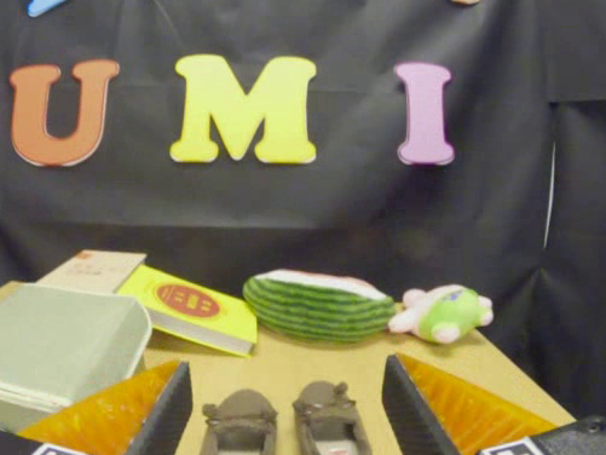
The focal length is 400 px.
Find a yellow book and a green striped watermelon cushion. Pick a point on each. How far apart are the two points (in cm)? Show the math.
Yellow book: at (191, 309), depth ≈ 71.8 cm
Green striped watermelon cushion: at (316, 305), depth ≈ 71.5 cm
Difference across the image ≈ 23.4 cm
Depth difference = 71.8 − 71.5 = 0.3 cm
Straight-line distance = √(difference across the image² + depth difference²) = √(23.4² + 0.3²) = 23.4 cm
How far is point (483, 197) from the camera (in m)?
1.016
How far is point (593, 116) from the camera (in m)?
0.804
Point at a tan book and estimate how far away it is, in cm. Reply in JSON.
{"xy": [92, 269], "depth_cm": 77.0}
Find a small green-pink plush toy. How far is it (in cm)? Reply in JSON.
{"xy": [445, 312], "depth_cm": 68.0}
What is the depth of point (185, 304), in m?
0.730
